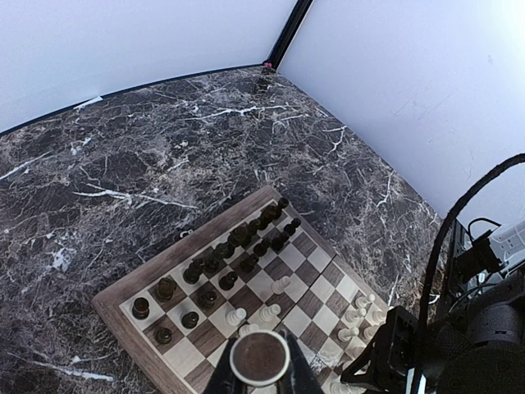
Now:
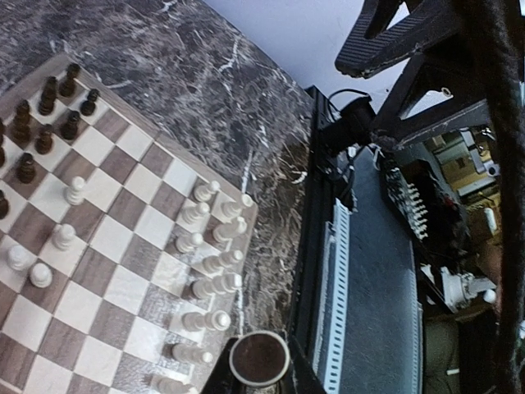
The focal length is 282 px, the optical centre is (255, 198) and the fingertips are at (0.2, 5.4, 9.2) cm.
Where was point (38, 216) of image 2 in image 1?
[251, 295]
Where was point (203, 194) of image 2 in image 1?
[362, 303]
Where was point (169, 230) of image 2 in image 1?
[335, 323]
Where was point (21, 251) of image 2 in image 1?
[238, 314]
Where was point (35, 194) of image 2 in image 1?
[251, 281]
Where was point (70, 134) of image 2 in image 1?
[279, 246]
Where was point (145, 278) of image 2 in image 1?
[314, 352]
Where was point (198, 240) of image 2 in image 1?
[353, 333]
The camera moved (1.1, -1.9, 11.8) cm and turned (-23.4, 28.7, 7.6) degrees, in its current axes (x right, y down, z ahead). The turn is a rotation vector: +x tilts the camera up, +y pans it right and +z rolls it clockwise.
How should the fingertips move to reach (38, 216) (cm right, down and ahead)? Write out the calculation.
Match in image 1: (251, 295)
Lens distortion: too large to triangulate
Depth ≈ 16.5 cm
Right of the camera ≈ -16.0 cm
Down from the camera ≈ 1.3 cm
From the fingertips = (right, down, depth) - fingertips = (-16.0, 1.3, 16.5) - (0.2, 5.4, 9.2) = (-16.2, -4.1, 7.3) cm
Between the fingers? no
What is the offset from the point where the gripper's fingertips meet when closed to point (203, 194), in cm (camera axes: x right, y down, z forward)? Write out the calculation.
Match in image 1: (362, 303)
Lens distortion: too large to triangulate
Depth ≈ 27.3 cm
Right of the camera = (x - centre x) × depth / focal length = (203 - 255) × 27.3 / 282 = -5.0 cm
Down from the camera = (y - centre y) × depth / focal length = (194 - 198) × 27.3 / 282 = -0.4 cm
From the fingertips = (right, down, depth) - fingertips = (-5.0, -0.4, 27.3) - (0.2, 5.4, 9.2) = (-5.2, -5.8, 18.1) cm
Between the fingers? no
